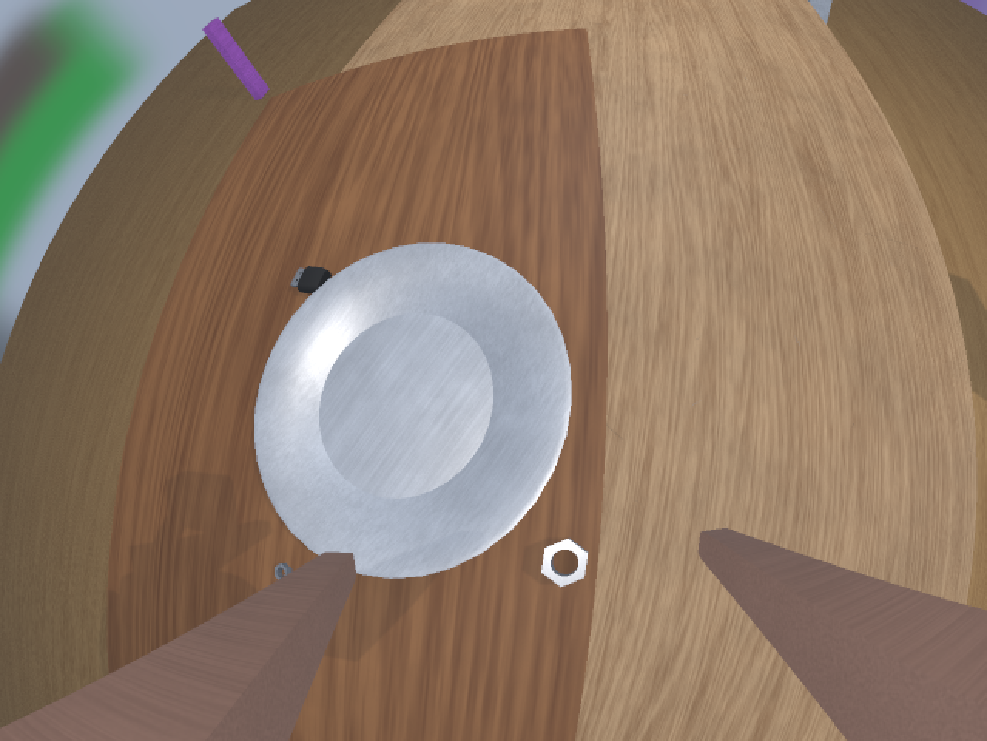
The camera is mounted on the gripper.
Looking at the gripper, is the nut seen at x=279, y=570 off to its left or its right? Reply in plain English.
With respect to the fingers, the nut seen at x=279, y=570 is located on the left.
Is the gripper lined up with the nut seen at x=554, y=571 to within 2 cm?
no
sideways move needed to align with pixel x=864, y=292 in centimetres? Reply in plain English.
I need to move sideways to line up with pixel x=864, y=292, and the move is 21.5 cm to the right.
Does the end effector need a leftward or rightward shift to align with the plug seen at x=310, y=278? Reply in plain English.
With the gripper as reference, the plug seen at x=310, y=278 sits to the left.
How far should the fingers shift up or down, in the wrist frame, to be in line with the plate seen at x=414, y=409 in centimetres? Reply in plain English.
To bring the jaws onto the plate seen at x=414, y=409 vertically in the wrist view, the gripper should travel 1.6 cm up.
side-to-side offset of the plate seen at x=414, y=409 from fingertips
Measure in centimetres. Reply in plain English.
The horizontal offset in the image from the tool tip to the plate seen at x=414, y=409 is 4.7 cm to the left.
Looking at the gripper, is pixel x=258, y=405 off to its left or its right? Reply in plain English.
To grasp pixel x=258, y=405, the jaws have to slide left.
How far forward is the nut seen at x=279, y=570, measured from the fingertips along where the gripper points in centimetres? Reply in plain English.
The gripper's remaining advance to be level with the nut seen at x=279, y=570 is 11.7 cm.
